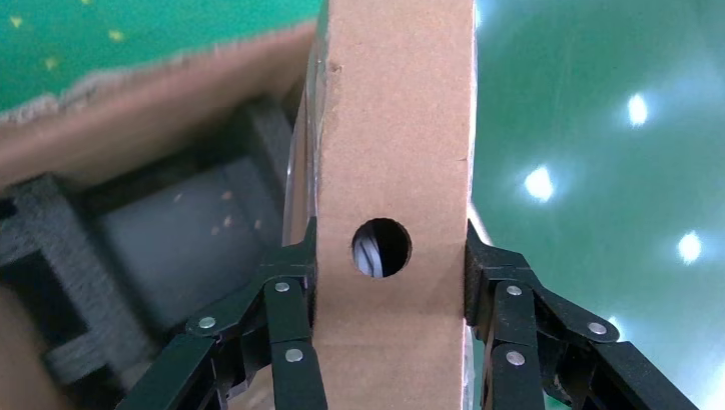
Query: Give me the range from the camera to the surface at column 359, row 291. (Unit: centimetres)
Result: roughly 13.4 centimetres
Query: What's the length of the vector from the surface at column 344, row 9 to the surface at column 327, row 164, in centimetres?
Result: roughly 5.0 centimetres
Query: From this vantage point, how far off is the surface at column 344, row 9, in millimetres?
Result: roughly 141 millimetres
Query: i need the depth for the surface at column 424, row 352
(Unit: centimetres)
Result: roughly 13.5 centimetres
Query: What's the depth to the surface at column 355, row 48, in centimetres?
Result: roughly 14.1 centimetres
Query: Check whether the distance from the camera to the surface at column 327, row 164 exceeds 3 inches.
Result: yes
